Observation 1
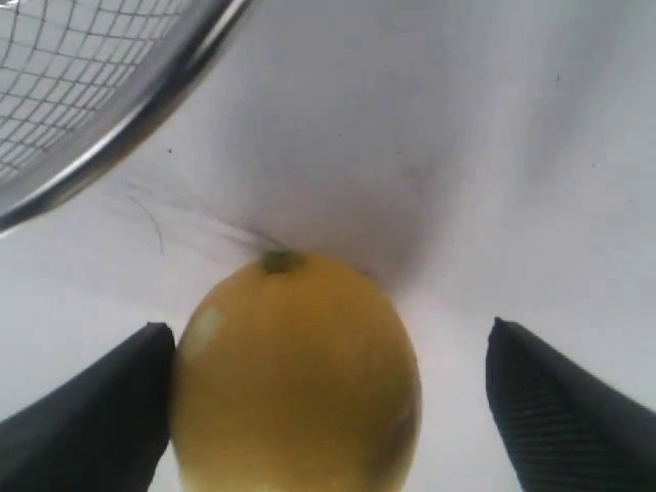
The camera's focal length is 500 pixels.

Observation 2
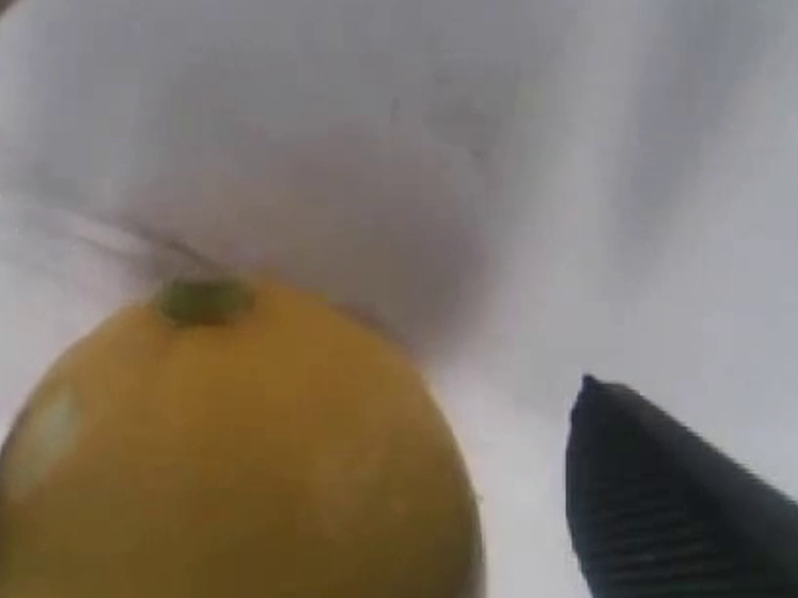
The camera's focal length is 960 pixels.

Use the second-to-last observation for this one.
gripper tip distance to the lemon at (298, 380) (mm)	26
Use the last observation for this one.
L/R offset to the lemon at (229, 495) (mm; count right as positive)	-5
